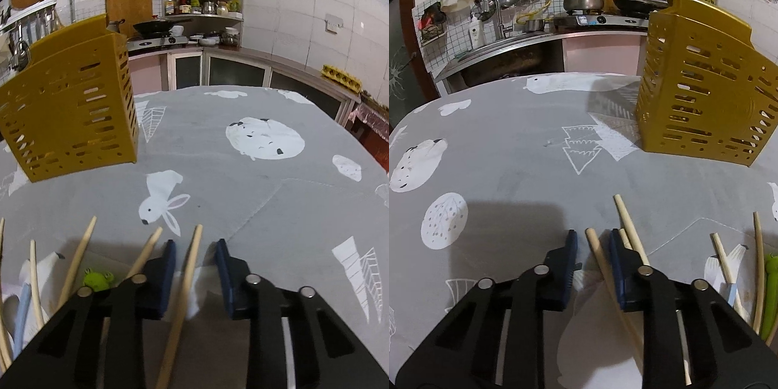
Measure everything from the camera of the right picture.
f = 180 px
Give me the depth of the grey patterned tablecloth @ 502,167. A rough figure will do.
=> Somewhere near 16 centimetres.
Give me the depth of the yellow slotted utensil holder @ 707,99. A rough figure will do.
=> Somewhere near 11 centimetres.
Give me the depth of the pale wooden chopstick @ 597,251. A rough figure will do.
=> Somewhere near 12 centimetres.
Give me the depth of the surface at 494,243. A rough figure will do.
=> Somewhere near 12 centimetres.
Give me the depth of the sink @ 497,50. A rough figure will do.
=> Somewhere near 54 centimetres.
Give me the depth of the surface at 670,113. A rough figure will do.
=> Somewhere near 13 centimetres.
